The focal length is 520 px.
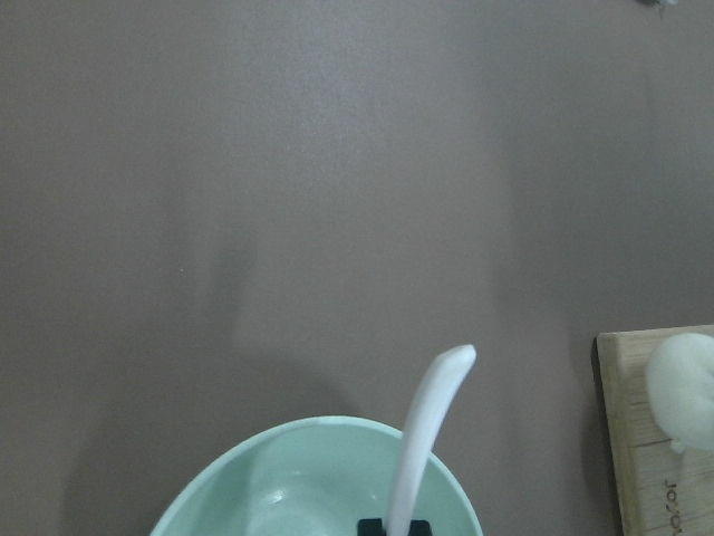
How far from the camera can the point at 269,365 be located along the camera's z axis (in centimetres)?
24.3

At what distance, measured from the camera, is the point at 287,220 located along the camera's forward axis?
0.26 m

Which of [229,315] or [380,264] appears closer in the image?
[229,315]

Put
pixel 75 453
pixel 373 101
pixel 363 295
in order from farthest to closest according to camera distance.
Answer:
pixel 373 101
pixel 363 295
pixel 75 453

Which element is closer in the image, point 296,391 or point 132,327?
point 132,327

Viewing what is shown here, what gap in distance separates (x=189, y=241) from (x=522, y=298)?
18.7 centimetres

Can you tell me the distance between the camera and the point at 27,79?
0.740 feet

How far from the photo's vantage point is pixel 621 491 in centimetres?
29.6

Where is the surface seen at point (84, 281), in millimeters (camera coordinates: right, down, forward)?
(-116, 5, 221)

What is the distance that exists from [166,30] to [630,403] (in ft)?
1.04

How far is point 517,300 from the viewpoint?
0.30 meters

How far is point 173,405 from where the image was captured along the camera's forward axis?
225mm

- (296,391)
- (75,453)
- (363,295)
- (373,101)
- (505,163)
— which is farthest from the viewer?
(505,163)

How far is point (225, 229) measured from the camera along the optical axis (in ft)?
0.81

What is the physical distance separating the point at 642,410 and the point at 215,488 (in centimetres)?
24.0

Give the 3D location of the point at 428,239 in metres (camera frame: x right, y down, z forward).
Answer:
(0.039, -0.017, 0.286)

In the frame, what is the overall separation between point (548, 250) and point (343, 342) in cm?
14.3

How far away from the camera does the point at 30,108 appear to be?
22.4 cm

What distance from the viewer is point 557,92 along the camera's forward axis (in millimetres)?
339

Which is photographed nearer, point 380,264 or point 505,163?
point 380,264

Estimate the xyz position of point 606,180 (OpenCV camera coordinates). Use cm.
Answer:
(16.4, -6.0, 34.2)

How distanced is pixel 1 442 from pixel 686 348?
33.5 cm

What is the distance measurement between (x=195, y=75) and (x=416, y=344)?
17.4cm
